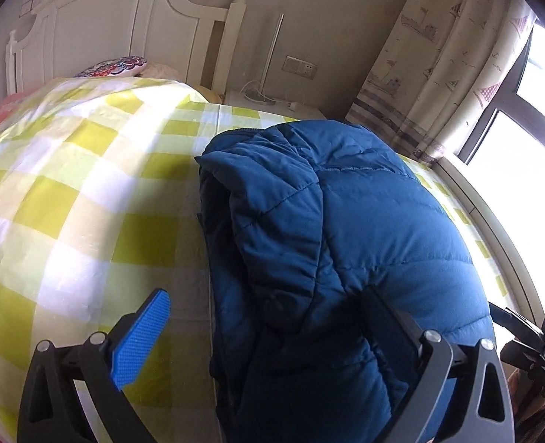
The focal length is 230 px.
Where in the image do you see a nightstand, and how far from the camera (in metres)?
(266,104), 0.987 metres

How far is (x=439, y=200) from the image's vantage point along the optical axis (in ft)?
1.576

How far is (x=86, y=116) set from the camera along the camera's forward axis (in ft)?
0.681

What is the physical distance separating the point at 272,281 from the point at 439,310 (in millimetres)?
107

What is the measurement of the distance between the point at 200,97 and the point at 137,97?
0.172 m

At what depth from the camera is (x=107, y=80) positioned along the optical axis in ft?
0.966

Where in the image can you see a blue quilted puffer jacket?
(340, 248)

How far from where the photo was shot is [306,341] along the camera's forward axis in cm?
9.8

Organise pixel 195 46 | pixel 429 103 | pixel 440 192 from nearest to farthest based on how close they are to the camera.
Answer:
pixel 440 192, pixel 429 103, pixel 195 46

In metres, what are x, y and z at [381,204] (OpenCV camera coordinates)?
(0.075, -0.012, 0.143)

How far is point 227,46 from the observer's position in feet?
2.750

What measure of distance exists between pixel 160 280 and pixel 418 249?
0.193 metres

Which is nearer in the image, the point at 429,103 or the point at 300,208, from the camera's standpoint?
the point at 300,208

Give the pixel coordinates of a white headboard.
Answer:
(117, 29)

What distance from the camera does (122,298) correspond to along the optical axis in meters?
0.144

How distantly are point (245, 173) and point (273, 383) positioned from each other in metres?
0.118

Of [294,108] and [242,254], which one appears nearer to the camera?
[242,254]

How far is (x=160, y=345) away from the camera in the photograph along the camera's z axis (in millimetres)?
132

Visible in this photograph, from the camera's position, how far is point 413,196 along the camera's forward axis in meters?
0.157

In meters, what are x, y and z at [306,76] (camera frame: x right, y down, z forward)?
(0.190, -0.783, 1.047)
